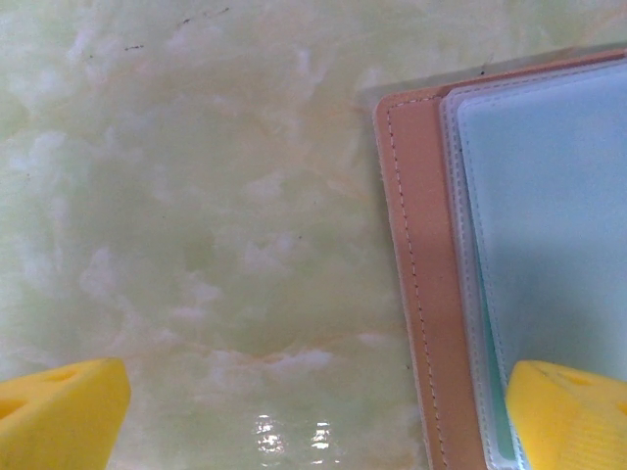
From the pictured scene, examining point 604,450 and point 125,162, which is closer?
point 604,450

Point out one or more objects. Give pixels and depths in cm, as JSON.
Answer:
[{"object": "card holder", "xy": [426, 294], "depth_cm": 10.1}]

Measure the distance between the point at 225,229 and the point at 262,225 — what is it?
0.034 feet

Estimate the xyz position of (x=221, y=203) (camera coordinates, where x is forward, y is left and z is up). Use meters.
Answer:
(0.108, 0.026, 0.009)

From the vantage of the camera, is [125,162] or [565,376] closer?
[565,376]

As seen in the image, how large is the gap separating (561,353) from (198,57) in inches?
4.86

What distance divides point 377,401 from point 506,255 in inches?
2.00

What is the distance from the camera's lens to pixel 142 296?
11.0 cm

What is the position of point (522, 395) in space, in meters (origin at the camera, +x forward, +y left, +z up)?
(0.089, -0.049, -0.037)

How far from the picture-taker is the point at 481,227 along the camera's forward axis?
3.61 inches

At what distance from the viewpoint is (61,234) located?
113mm

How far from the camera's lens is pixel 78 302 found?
0.11m

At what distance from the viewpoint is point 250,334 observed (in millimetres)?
107

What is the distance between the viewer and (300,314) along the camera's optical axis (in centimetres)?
10.6

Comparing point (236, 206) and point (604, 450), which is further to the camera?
point (236, 206)

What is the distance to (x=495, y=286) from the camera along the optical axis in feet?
0.30

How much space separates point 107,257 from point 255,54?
0.07 metres

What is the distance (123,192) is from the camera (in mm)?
111
